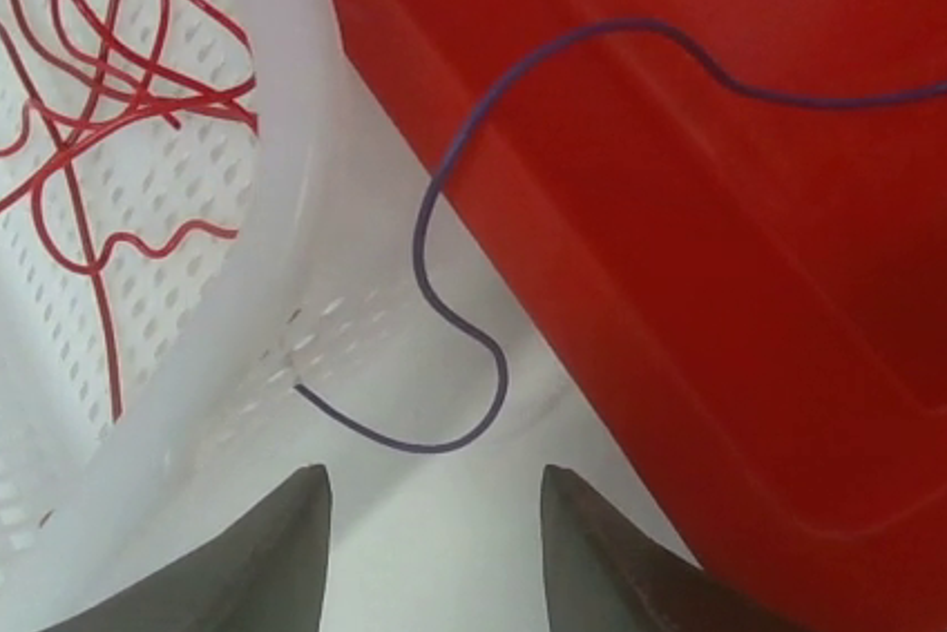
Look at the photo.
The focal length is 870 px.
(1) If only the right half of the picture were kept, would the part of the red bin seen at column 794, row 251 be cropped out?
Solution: no
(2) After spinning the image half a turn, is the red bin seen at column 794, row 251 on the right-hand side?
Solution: no
